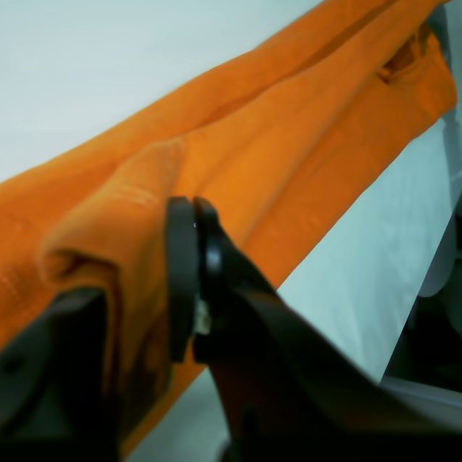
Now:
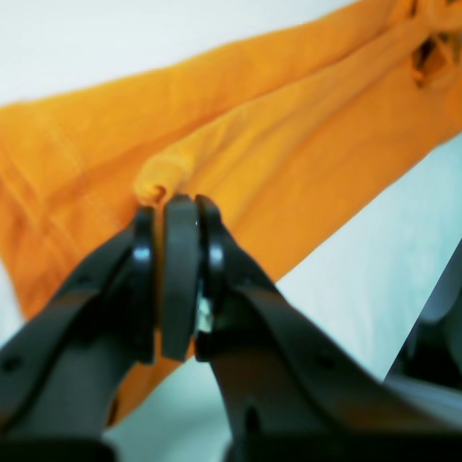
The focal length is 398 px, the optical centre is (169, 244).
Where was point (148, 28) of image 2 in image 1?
[83, 62]
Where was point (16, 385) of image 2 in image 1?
on the gripper
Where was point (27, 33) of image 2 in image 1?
out of view
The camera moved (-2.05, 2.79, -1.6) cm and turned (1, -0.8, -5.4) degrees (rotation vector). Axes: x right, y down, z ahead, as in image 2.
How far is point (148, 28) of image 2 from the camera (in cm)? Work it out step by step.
In image 1: (83, 62)
Lens distortion: small
Without the rotation = (83, 62) rotated by (-1, 0.8, 5.4) degrees = (106, 64)
Disparity in x = 106 - 148 = -42 px
Pixels from centre = 106 - 169 = -63 px
Depth = (focal length * move right - pixels from centre * move ahead) / disparity = (398 * (-2.05) - (-63) * (-1.6)) / (-42) = (-815.9 - 100.8) / (-42) = -916.7 / (-42) = 21.8 cm
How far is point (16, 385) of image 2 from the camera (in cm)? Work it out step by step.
In image 1: it moves with the camera, so can't triangulate
Depth by eye: about 6.2 cm
